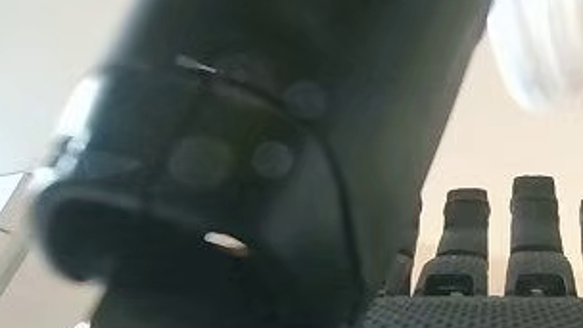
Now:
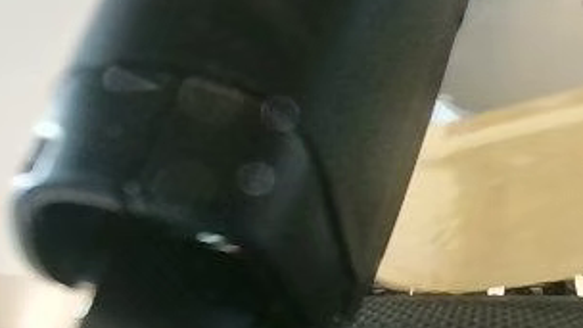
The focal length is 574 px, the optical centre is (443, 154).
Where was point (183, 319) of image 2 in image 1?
on the gripper
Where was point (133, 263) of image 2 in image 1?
on the gripper
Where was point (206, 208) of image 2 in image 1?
on the gripper
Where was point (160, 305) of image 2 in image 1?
on the gripper
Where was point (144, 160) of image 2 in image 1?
on the gripper
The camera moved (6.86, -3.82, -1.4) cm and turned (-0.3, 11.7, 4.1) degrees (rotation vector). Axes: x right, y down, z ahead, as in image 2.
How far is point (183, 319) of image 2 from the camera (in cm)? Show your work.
Same point in image 1: it moves with the camera, so can't triangulate
Depth by eye ~ 5.5 cm
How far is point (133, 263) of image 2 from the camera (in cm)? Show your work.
Same point in image 1: it moves with the camera, so can't triangulate
Depth by eye ~ 5.5 cm
